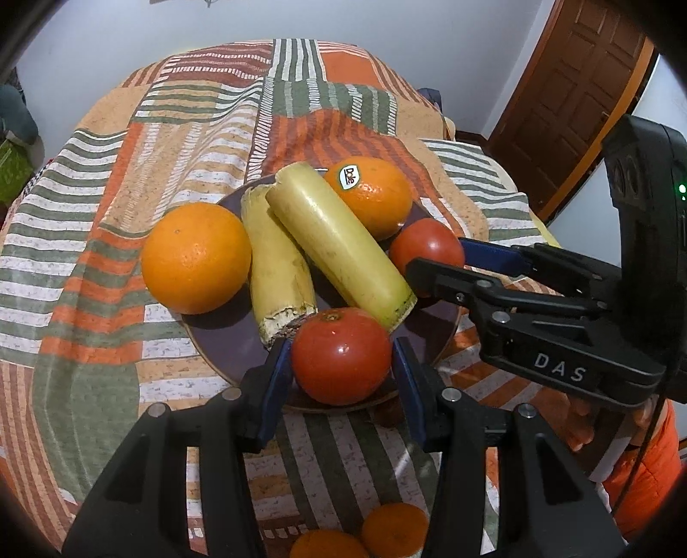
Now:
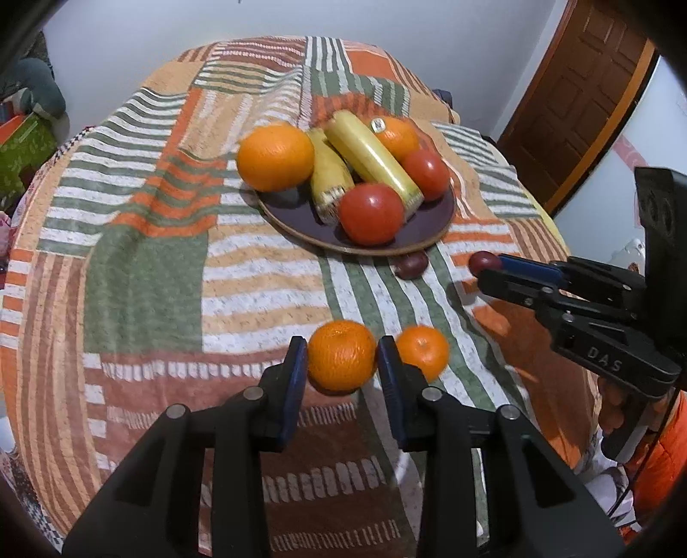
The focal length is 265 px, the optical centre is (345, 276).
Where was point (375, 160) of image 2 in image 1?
[344, 252]
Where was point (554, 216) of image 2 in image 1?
[552, 220]
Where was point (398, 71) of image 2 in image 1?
[382, 73]
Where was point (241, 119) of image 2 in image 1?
[182, 163]
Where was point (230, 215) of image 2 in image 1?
[156, 341]
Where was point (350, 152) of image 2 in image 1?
[304, 238]
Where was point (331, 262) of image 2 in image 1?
[286, 415]
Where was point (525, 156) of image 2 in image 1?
[519, 155]
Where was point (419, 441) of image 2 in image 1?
on the gripper
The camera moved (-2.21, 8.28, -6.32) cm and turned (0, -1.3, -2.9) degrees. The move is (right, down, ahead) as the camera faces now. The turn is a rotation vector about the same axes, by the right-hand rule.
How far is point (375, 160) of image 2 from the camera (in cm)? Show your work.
In image 1: (344, 252)
Lens distortion: too large to triangulate
Depth ~ 20.1 cm
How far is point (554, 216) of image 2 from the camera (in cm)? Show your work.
In image 1: (552, 220)
Lens distortion: too large to triangulate
Depth ~ 102.3 cm
